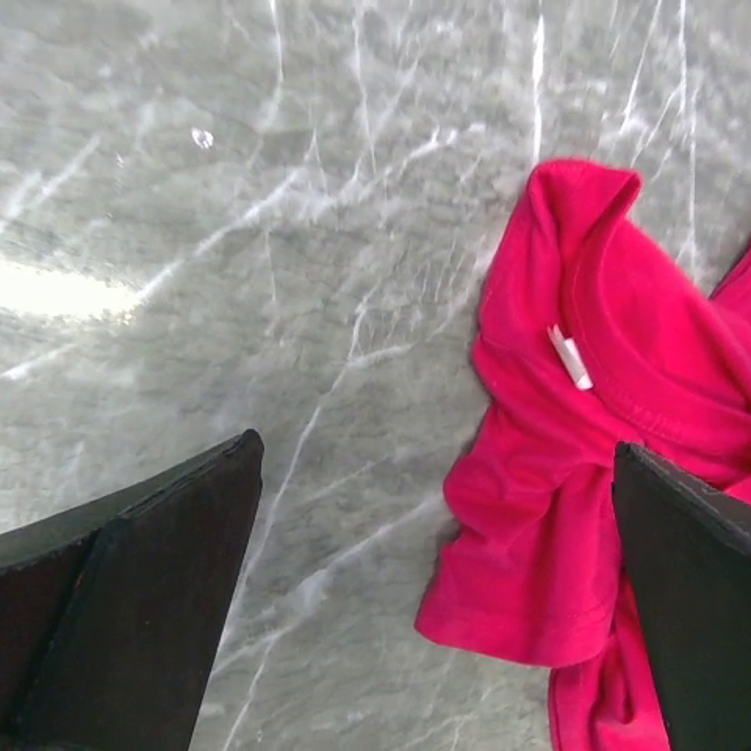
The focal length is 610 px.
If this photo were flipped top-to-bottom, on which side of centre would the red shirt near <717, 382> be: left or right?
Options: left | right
right
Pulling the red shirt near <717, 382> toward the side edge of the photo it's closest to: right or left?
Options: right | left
right
